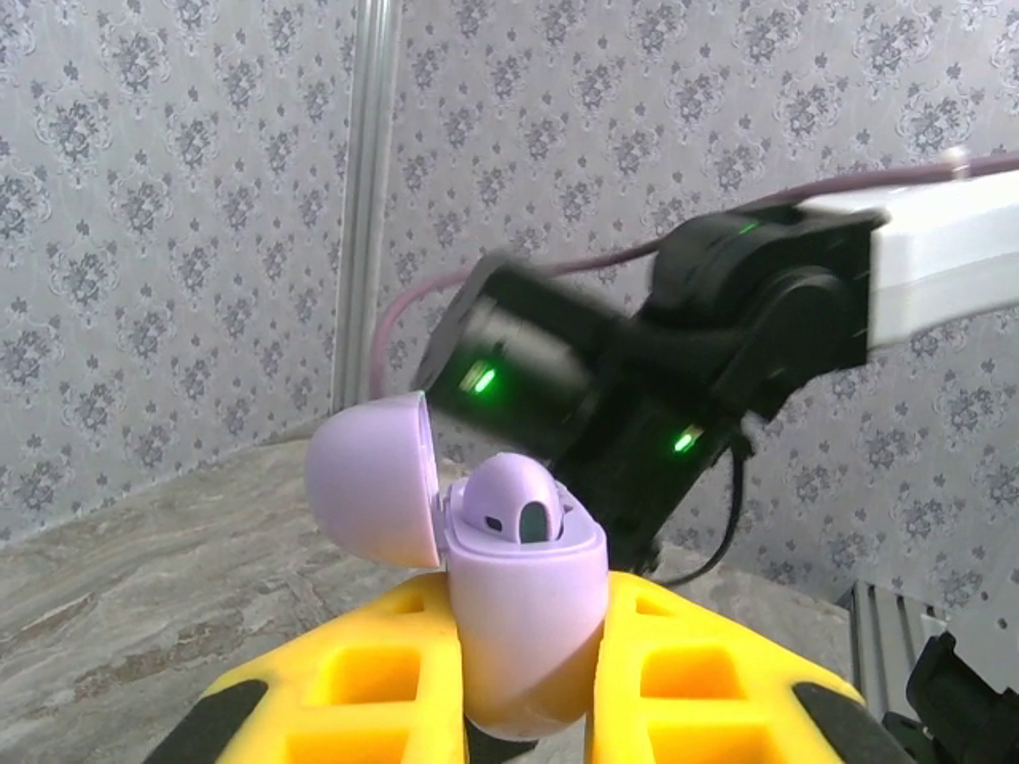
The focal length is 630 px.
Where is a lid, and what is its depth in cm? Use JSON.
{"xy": [370, 462], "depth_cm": 7.4}
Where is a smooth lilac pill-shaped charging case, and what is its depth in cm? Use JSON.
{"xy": [518, 541], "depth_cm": 7.4}
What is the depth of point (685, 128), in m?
0.69
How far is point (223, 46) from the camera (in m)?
0.64
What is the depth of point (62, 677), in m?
0.44
